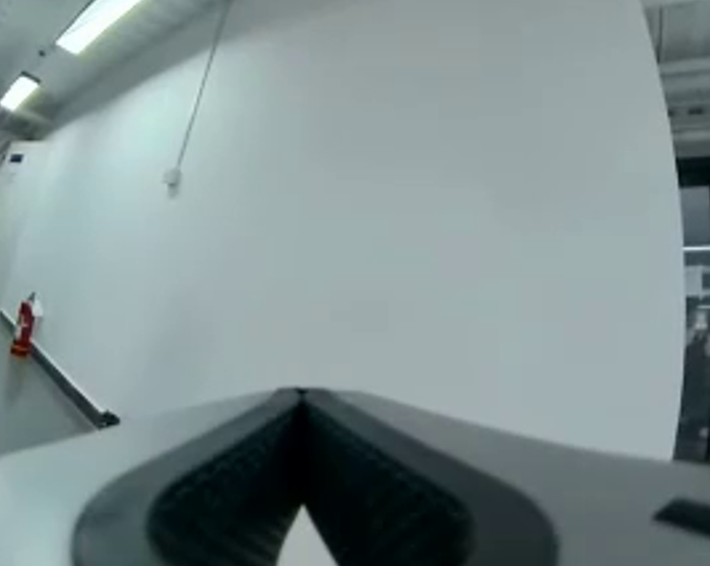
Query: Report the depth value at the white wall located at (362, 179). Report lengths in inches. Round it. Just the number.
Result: 48
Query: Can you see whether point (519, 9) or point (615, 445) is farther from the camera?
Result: point (519, 9)
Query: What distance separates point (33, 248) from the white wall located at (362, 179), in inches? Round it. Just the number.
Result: 126
